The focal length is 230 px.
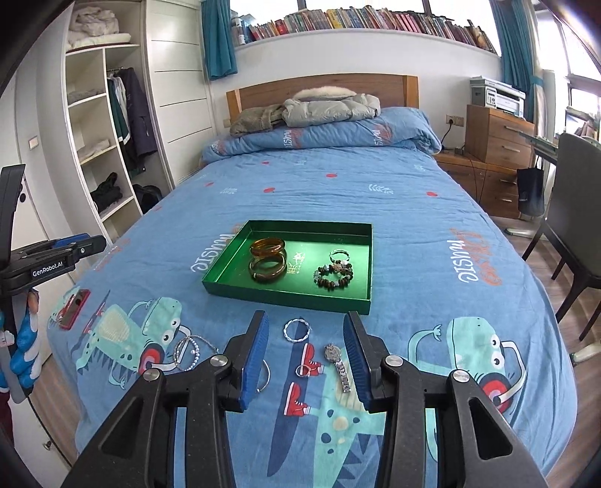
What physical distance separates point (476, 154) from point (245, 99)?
76.18 inches

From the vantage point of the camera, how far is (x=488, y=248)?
1.414 feet

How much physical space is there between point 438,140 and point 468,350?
1.39 metres

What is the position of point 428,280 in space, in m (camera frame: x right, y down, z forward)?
(0.223, 0.045, 0.380)

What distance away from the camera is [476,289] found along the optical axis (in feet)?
1.11

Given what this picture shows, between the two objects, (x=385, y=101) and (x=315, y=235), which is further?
(x=385, y=101)

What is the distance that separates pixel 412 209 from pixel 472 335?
0.42 meters

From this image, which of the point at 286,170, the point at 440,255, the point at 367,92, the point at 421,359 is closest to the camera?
the point at 421,359

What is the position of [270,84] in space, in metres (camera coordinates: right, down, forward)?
(-0.288, -1.390, 1.484)

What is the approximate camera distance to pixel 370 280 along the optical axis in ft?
1.21

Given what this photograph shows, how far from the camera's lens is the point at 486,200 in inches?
53.19

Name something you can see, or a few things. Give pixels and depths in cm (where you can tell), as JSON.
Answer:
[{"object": "twisted silver ring", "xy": [298, 330]}, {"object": "tiny ring", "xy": [302, 372]}, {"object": "red phone", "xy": [74, 303]}, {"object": "watch", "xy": [338, 361], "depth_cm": 29.1}, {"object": "thin bangle", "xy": [266, 375]}, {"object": "green tray", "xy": [286, 297], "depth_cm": 36.4}]

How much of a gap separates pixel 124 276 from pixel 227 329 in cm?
42.0

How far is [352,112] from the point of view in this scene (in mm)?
1176

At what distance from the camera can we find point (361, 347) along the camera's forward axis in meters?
0.09

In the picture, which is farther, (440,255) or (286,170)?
(286,170)

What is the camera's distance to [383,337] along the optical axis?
12.20 inches

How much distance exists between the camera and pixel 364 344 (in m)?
0.09
